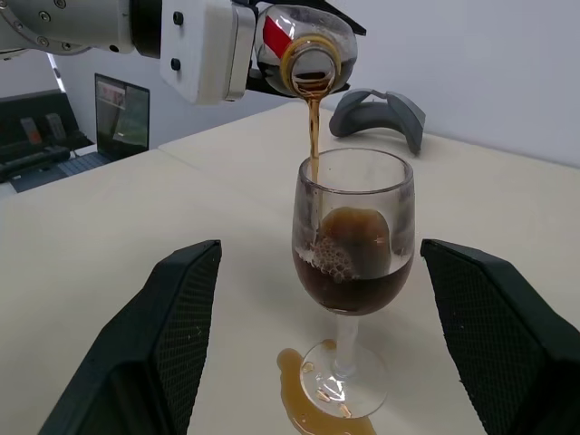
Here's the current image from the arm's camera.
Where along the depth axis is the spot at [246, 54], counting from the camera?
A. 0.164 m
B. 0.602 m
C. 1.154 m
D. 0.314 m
A
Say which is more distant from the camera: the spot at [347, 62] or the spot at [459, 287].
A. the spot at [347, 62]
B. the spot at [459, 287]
A
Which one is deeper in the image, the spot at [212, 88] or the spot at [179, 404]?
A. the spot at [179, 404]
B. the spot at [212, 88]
B
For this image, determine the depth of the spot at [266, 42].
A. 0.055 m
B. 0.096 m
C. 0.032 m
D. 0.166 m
D
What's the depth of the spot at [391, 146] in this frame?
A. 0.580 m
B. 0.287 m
A
